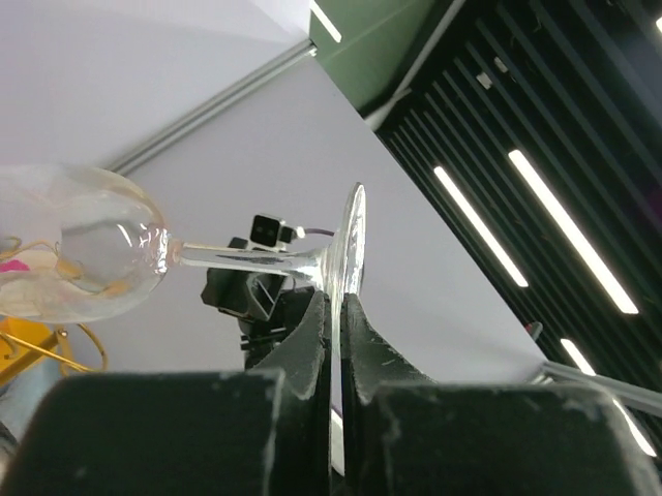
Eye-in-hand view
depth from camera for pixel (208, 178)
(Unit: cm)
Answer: Its depth is about 96.3cm.
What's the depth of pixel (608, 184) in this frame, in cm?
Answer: That's 204.0cm.
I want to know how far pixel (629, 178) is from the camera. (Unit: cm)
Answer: Close to 188.9cm.
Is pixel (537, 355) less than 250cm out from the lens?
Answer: yep
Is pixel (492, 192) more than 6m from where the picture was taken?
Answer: nope
